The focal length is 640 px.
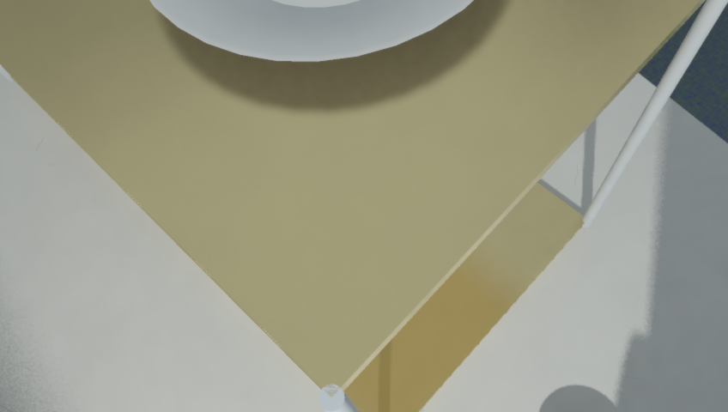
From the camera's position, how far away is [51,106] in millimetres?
261

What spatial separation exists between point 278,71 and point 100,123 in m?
0.07

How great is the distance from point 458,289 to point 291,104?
0.966 feet

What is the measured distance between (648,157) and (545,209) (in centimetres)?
10.5

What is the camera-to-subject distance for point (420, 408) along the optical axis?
472 millimetres

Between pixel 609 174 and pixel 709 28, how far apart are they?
157mm

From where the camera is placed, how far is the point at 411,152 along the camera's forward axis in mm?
238

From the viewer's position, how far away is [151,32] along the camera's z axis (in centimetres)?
27.2

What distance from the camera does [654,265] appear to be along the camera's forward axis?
0.51 meters

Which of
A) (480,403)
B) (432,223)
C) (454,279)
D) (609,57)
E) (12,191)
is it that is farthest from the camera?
(12,191)

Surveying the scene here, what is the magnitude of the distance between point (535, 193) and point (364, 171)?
0.33m

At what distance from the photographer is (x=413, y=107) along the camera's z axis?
0.25 meters

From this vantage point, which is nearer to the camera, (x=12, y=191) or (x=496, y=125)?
(x=496, y=125)

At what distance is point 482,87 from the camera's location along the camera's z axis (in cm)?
24.7

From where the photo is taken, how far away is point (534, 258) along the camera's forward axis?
1.678ft

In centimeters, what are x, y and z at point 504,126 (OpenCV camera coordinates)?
(5.2, -3.0, 23.9)

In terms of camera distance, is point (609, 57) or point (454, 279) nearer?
point (609, 57)

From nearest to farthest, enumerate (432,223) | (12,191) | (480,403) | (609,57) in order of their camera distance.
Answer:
(432,223)
(609,57)
(480,403)
(12,191)

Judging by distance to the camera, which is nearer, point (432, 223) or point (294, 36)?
point (432, 223)

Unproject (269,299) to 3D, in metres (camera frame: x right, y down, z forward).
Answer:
(-0.032, 0.032, 0.219)

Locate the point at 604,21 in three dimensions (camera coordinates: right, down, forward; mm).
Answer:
(95, -73, 255)

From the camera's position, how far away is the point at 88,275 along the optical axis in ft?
1.79

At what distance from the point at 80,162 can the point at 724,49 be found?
1.36 m
